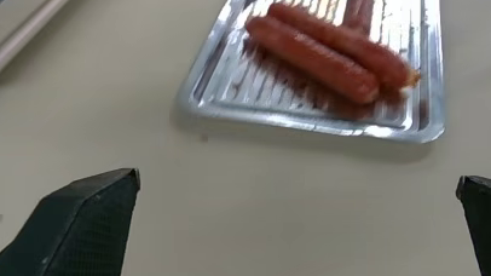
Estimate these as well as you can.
Could a parallel gripper set to 32 millimetres close around the reddish-brown sausage at pixel (327, 65)?
Yes.
How far does the reddish-brown sausage at pixel (327, 65) lie from the point of view of this shot? Tell me briefly.
Somewhere near 291 millimetres.
